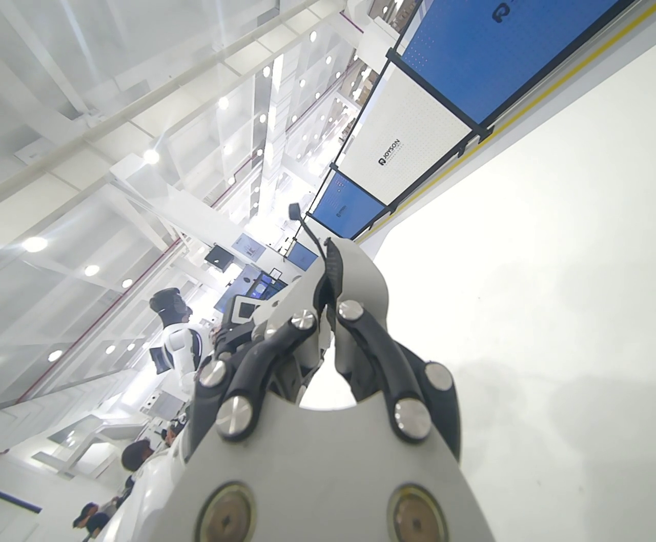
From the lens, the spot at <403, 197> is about 2.77 m away.
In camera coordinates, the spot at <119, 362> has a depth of 7.43 m.
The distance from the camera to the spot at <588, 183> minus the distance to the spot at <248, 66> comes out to -5.50 m.
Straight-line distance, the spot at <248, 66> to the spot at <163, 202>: 3.99 m.
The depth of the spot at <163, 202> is 4.90 m.
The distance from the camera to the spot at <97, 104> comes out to 4.68 m.
